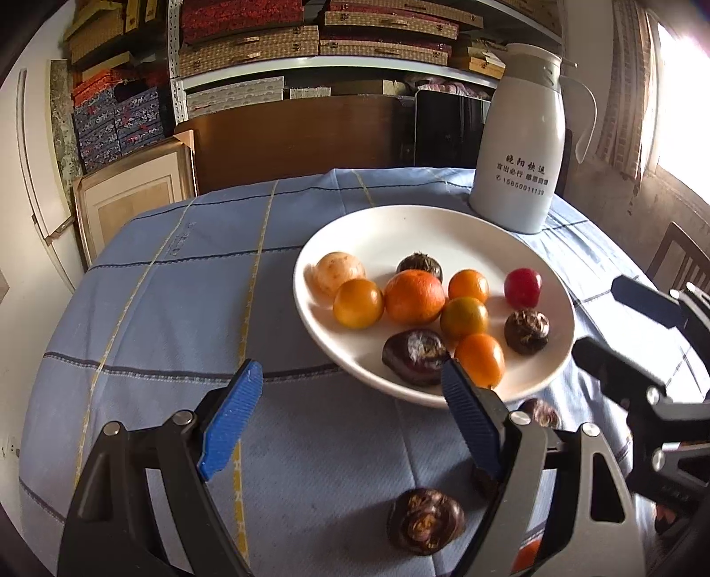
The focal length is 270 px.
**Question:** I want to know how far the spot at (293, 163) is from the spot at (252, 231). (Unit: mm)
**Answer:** ~762 millimetres.

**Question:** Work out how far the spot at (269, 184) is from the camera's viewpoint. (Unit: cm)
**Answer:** ~46 centimetres.

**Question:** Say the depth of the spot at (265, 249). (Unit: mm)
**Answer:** ~309 millimetres.

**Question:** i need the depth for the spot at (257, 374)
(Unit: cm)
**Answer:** ~11 centimetres.

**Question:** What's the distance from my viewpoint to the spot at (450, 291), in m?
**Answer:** ~0.22 metres.

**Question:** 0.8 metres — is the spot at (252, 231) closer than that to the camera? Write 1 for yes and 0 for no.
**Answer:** 1

